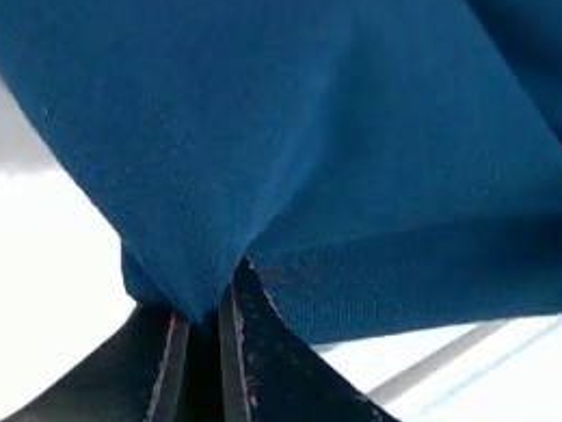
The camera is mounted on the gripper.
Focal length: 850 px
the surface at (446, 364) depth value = 11.9 inches
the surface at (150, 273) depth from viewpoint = 5.0 inches
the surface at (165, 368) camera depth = 3.7 inches
